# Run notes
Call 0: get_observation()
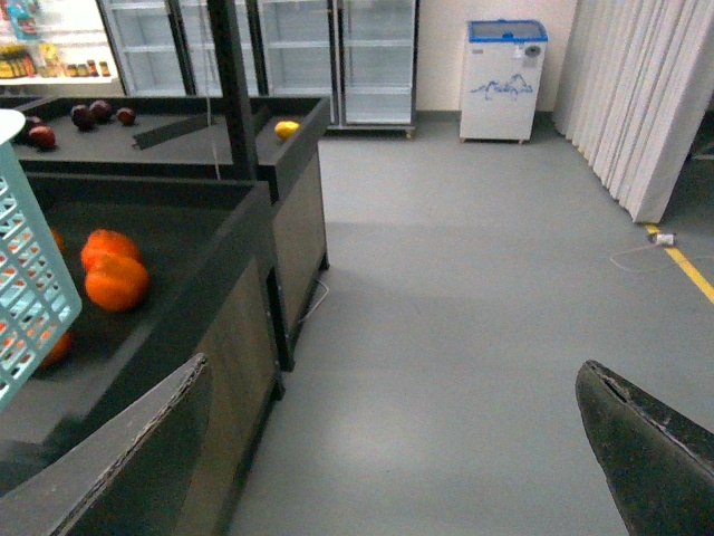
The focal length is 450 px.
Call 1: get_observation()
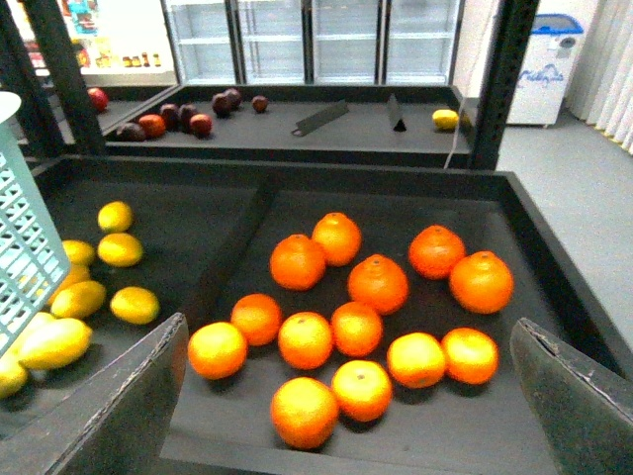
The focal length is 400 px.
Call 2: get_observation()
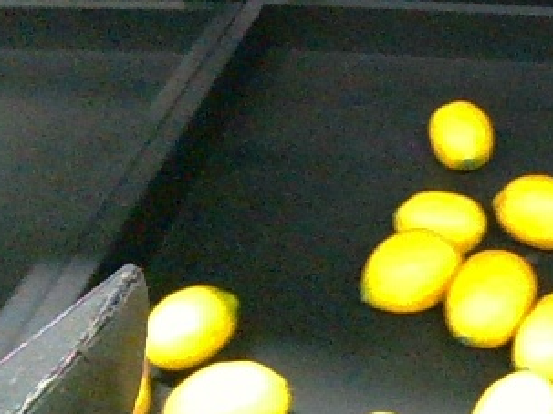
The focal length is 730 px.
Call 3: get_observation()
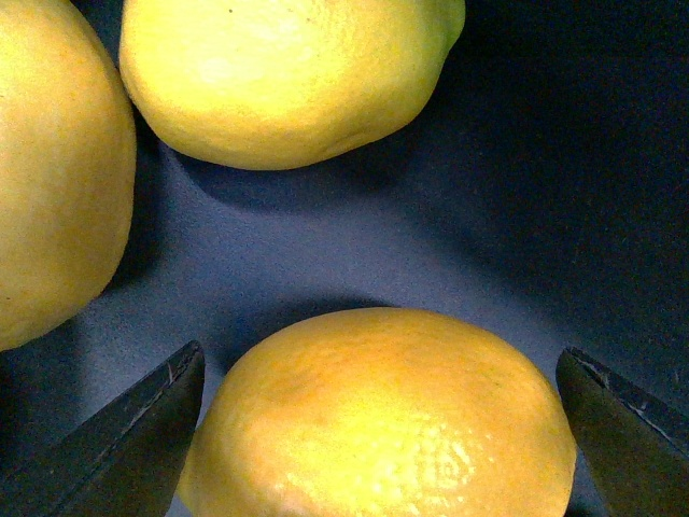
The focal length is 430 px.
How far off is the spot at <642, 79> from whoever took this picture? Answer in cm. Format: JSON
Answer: {"answer_cm": 13.2}
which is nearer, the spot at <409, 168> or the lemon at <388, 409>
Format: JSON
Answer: {"answer": "lemon at <388, 409>"}
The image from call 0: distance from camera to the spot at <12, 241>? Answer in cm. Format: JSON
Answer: {"answer_cm": 36.5}
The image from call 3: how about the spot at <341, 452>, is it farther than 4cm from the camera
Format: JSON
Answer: {"answer": true}
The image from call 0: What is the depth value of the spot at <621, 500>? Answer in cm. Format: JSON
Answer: {"answer_cm": 8.5}
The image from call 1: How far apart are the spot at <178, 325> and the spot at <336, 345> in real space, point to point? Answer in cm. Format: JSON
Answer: {"answer_cm": 50.8}
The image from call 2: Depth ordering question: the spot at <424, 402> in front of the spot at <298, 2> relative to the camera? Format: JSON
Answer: {"answer": true}
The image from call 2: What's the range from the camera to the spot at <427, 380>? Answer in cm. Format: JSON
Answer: {"answer_cm": 54.9}
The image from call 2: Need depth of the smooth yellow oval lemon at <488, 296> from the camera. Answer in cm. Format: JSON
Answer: {"answer_cm": 54.8}
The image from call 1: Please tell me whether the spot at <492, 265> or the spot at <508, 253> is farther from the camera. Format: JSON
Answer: {"answer": "spot at <508, 253>"}
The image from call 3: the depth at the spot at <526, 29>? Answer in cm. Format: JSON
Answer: {"answer_cm": 12.7}
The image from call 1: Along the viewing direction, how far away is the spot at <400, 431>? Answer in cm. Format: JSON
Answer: {"answer_cm": 47.9}
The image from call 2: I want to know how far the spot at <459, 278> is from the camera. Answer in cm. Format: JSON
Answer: {"answer_cm": 57.7}
